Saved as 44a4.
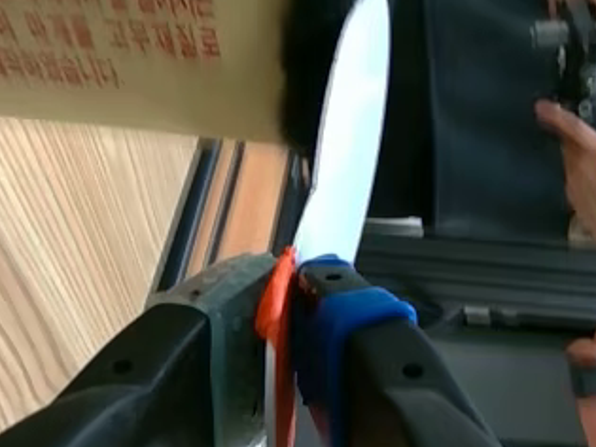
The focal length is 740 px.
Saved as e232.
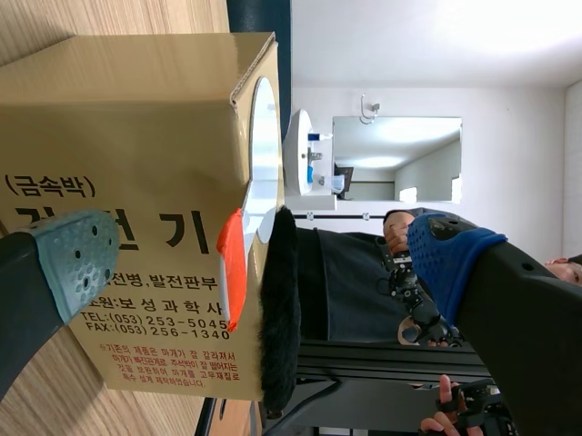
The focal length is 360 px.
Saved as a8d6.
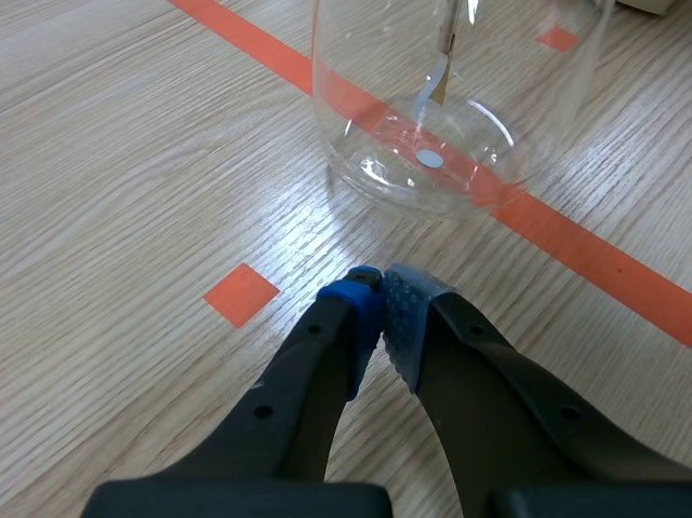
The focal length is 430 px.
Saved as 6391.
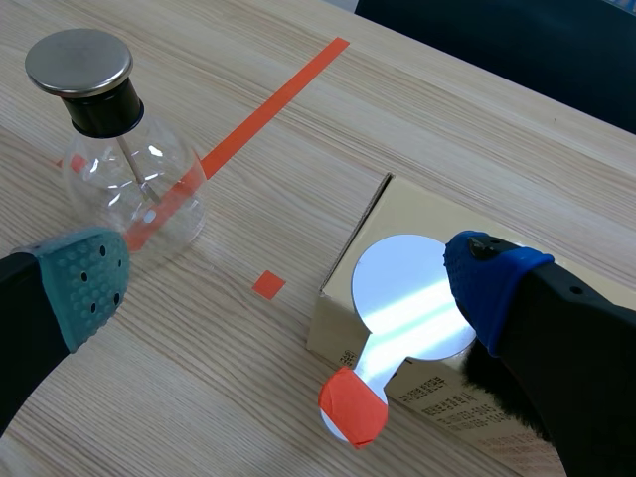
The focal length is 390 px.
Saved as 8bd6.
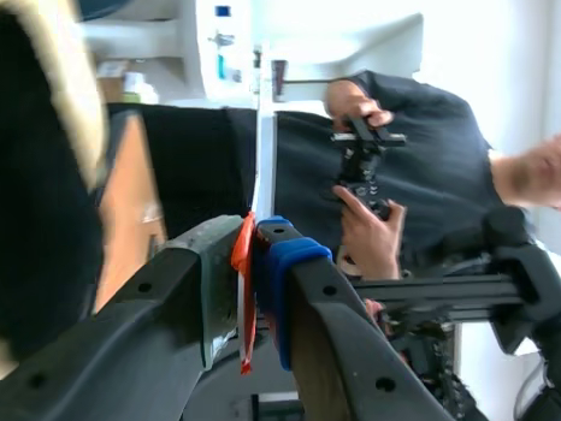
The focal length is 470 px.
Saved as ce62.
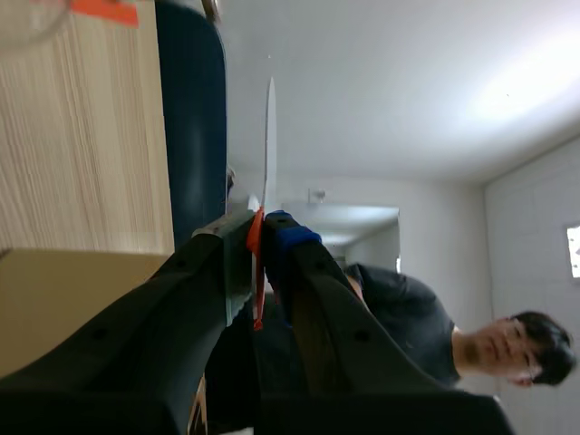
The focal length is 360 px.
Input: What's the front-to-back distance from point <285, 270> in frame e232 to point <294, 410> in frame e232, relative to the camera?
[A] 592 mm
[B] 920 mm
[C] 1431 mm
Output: A
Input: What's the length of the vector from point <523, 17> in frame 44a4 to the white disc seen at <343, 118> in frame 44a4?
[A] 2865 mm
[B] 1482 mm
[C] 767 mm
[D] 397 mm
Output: C
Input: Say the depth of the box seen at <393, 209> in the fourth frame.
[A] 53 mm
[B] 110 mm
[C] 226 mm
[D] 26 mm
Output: C
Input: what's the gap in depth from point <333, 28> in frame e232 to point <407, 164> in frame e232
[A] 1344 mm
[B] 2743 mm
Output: A
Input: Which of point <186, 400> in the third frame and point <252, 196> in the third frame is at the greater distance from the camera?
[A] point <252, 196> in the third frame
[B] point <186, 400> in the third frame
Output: A
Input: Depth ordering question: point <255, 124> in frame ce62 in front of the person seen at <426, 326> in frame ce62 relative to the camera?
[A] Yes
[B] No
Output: B
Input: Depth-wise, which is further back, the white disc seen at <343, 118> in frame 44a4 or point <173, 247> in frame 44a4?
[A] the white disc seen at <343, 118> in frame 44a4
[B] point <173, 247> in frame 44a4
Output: B
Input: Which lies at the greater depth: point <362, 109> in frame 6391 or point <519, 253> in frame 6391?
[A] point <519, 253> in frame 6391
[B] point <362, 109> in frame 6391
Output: B
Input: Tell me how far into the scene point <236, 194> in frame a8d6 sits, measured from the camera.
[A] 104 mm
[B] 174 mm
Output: B
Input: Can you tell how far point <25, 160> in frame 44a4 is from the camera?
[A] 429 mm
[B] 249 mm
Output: B
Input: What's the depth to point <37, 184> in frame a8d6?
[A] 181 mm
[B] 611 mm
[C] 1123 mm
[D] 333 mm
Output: A
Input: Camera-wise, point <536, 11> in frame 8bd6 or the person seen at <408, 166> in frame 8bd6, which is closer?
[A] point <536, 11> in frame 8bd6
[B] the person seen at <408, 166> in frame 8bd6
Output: B
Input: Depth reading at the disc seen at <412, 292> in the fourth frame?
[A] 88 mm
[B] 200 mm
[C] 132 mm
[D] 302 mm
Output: B
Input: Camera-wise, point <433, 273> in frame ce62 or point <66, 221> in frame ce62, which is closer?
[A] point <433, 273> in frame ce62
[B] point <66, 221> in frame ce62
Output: B
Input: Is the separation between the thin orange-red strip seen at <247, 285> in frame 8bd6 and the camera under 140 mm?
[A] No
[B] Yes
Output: B
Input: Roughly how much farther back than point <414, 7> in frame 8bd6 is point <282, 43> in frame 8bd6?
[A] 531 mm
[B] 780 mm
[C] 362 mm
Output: A
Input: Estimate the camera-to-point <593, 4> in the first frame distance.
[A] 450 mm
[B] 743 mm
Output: B
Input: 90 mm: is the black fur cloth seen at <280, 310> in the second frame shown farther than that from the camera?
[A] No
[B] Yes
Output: B
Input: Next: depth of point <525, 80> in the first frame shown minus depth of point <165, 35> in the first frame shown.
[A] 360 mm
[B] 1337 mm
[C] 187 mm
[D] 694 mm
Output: D
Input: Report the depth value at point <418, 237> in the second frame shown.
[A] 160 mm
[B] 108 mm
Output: B
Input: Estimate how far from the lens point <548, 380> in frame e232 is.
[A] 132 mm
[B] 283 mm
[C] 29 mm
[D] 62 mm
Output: D
